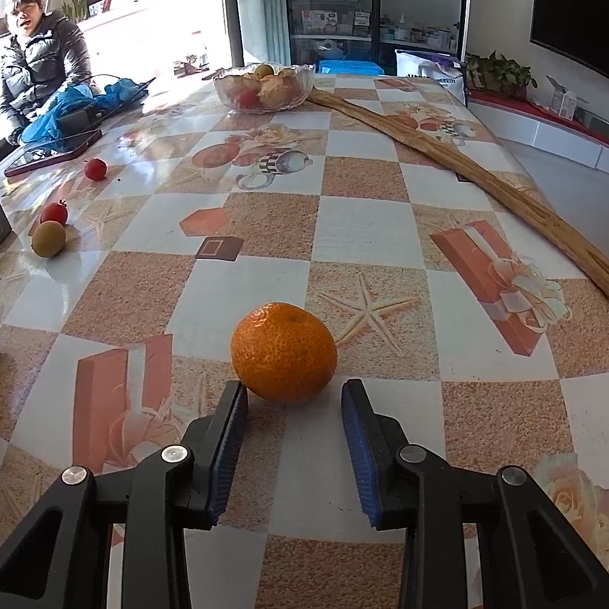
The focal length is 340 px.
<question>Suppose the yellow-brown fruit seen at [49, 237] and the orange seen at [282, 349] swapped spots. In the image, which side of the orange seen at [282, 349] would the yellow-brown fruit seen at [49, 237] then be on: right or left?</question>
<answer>right</answer>
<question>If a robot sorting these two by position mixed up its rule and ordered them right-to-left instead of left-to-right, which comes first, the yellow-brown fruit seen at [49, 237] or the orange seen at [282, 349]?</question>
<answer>the orange</answer>
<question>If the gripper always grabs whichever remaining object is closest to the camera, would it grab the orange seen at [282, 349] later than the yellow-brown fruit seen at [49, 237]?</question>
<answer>no</answer>
